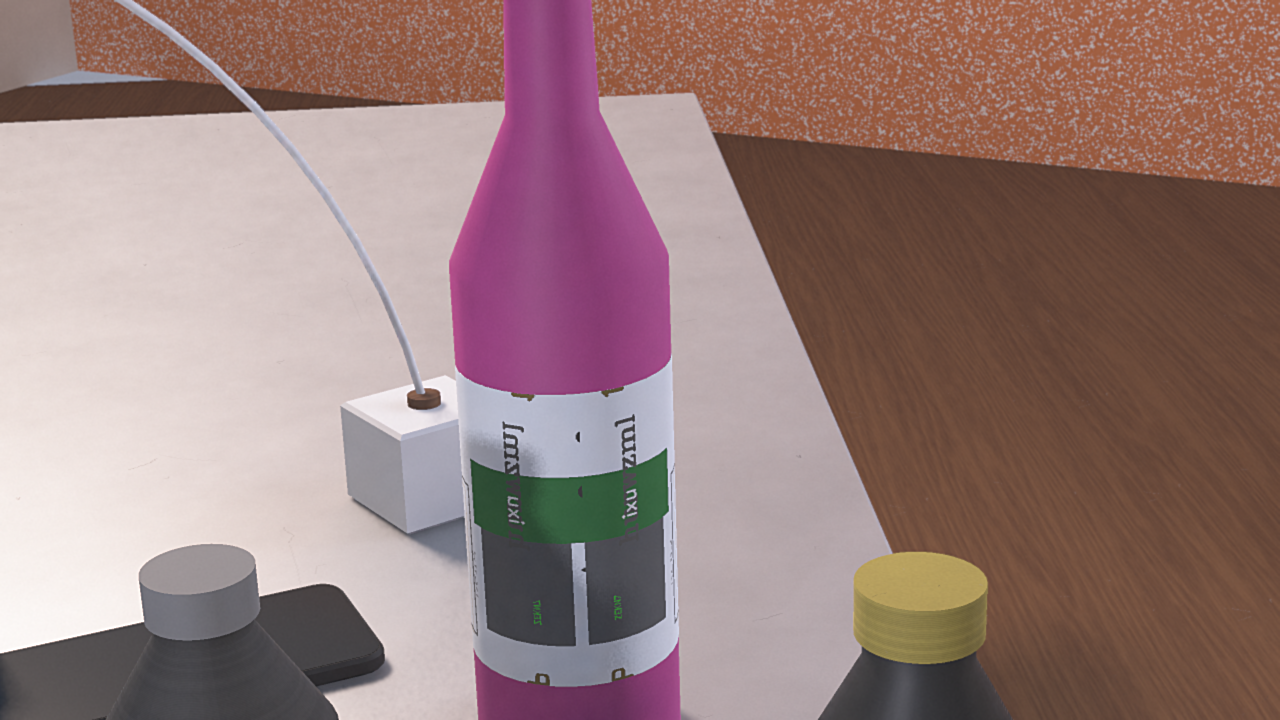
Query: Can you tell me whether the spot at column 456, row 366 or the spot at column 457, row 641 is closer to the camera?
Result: the spot at column 456, row 366
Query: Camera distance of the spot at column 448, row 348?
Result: ~1.170 meters
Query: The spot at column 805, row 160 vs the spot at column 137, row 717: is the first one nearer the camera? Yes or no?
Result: no
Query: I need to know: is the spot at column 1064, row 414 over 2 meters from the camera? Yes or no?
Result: yes
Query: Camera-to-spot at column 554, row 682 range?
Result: ~0.714 meters
